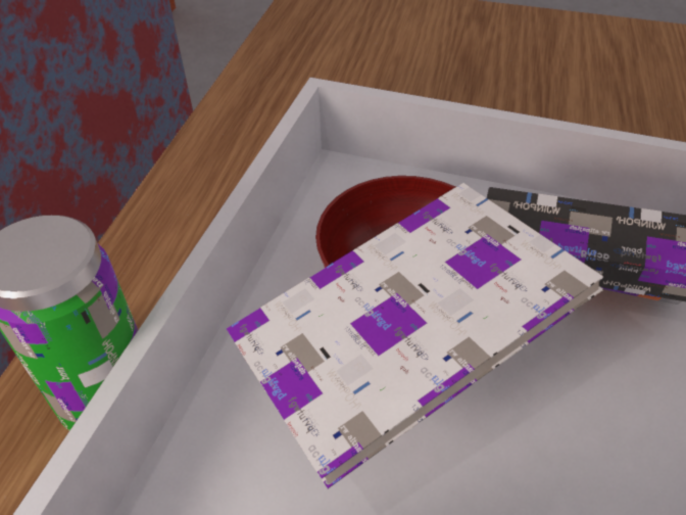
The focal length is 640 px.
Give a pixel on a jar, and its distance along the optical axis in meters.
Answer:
[56, 307], 0.353 meters

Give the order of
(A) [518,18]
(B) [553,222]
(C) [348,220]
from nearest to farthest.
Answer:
(B) [553,222] → (C) [348,220] → (A) [518,18]

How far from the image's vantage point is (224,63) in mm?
2535

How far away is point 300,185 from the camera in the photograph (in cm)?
61.8

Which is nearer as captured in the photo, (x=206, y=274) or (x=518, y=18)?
(x=206, y=274)

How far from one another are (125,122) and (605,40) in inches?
27.00

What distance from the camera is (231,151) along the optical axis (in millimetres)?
662

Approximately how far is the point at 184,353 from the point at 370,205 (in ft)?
0.653

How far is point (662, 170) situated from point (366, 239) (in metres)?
0.268

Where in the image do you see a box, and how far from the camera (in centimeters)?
[645,246], 41.9 centimeters

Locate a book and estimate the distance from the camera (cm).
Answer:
[406,325], 38.9 cm

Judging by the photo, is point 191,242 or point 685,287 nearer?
point 685,287

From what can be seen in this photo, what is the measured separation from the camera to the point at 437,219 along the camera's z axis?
0.451m

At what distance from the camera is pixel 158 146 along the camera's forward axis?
42.69 inches

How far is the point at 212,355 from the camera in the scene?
48.5cm

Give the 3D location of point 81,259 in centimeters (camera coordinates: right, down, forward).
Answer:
(-13.9, 0.1, 35.5)

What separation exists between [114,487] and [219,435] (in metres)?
0.071

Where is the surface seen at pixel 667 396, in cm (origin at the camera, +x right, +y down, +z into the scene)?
(23.3, 10.0, 44.9)

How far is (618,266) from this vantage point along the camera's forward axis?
0.421 meters

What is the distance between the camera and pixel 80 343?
0.372 metres
